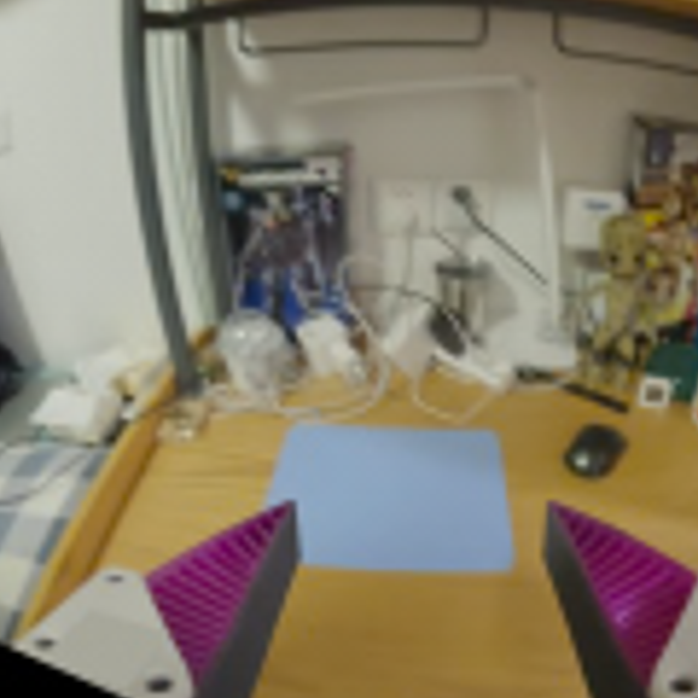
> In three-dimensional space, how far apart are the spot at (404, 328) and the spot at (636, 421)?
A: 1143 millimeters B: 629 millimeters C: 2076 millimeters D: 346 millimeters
D
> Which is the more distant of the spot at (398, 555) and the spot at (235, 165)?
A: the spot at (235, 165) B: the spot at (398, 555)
A
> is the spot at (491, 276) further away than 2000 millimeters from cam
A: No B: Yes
A
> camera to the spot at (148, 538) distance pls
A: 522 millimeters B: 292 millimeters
A
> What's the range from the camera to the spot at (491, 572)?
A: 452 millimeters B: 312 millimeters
A
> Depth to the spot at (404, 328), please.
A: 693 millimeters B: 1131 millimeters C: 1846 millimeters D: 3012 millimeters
A
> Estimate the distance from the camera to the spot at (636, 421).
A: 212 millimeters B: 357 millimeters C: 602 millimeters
C
